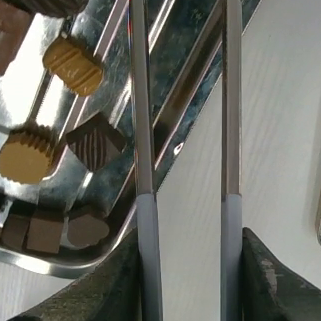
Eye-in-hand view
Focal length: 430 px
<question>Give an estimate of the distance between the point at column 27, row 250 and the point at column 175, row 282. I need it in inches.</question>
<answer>Straight line: 4.4in.</answer>
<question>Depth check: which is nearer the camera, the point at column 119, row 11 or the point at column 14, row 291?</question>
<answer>I'd say the point at column 119, row 11.</answer>
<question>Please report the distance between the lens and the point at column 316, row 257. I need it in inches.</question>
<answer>Estimated at 12.9in.</answer>
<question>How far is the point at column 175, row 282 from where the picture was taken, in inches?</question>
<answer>It's 13.0in away.</answer>
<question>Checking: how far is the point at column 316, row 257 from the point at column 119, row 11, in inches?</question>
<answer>roughly 9.1in</answer>
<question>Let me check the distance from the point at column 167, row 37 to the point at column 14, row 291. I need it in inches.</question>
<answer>Just about 8.4in.</answer>
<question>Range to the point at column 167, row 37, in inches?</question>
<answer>It's roughly 9.6in from the lens.</answer>
